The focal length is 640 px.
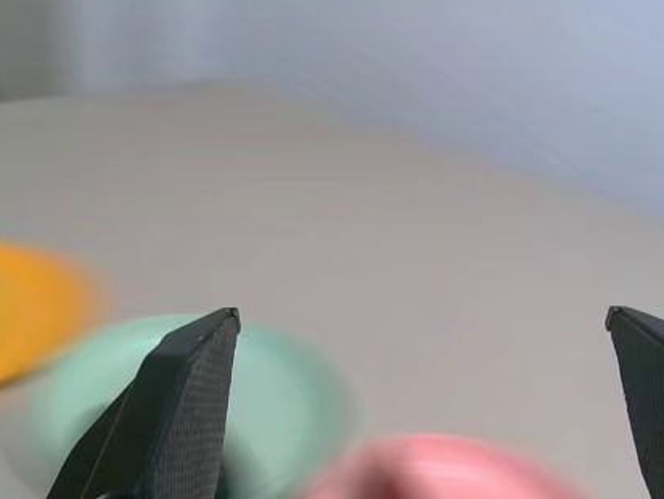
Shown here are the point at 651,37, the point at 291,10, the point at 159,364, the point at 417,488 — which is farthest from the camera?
the point at 291,10

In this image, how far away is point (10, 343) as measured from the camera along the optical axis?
0.442m

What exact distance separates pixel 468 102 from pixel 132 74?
24.98 inches

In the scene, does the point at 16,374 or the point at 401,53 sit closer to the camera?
the point at 16,374

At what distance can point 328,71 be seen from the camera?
1.086m

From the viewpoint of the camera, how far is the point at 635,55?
848 mm

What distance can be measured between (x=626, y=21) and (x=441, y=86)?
0.278m

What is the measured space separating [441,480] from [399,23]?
790 mm

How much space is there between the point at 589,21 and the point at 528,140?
0.182 metres

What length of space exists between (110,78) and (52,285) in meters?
0.825

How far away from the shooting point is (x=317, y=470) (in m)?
0.385

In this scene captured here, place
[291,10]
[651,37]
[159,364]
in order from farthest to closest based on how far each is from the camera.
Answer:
1. [291,10]
2. [651,37]
3. [159,364]

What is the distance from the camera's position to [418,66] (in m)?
1.009

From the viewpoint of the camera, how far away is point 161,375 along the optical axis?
98mm

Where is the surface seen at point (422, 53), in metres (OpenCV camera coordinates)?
(0.142, -0.304, 1.000)

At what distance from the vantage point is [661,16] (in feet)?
2.681

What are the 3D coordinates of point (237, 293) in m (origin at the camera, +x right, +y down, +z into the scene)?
(-0.083, 0.040, 0.563)

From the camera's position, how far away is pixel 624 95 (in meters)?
0.872

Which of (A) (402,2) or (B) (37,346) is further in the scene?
(A) (402,2)

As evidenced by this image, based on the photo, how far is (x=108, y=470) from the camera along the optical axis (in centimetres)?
8.1

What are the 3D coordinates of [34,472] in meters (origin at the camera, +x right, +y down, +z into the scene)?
(-0.164, 0.124, 0.351)

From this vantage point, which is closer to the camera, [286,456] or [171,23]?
[286,456]

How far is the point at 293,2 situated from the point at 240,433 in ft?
2.827
